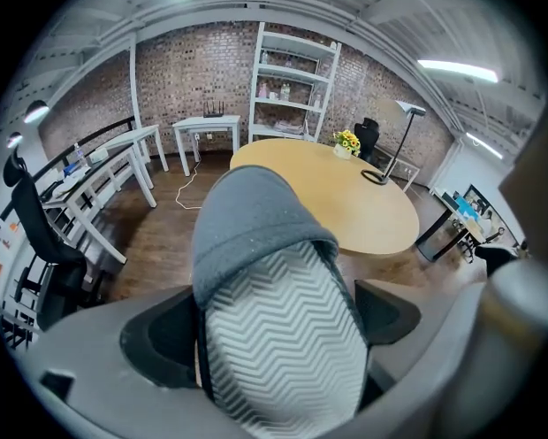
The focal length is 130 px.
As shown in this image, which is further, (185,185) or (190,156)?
(190,156)

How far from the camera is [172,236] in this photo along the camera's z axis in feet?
4.051

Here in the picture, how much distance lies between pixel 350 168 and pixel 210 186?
1893mm

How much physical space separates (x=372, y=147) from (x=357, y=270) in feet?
7.503

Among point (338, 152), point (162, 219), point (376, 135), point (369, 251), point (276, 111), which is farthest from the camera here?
point (276, 111)

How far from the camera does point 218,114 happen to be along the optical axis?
1.790 meters

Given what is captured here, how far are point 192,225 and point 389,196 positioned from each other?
178.5 centimetres

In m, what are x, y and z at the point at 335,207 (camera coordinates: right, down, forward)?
(0.230, -0.045, 0.472)

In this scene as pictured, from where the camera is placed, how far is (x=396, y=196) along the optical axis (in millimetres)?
632

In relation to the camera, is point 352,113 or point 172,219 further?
point 352,113

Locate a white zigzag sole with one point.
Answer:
(283, 348)

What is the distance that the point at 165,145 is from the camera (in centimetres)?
234.4

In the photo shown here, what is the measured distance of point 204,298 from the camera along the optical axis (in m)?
0.087

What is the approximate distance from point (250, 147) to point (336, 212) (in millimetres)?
679

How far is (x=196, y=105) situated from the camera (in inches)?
76.20

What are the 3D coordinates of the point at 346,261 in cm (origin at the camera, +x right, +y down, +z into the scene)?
(77.3, 45.3, 129.2)

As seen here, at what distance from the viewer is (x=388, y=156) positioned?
233.3cm

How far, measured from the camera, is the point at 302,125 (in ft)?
8.113
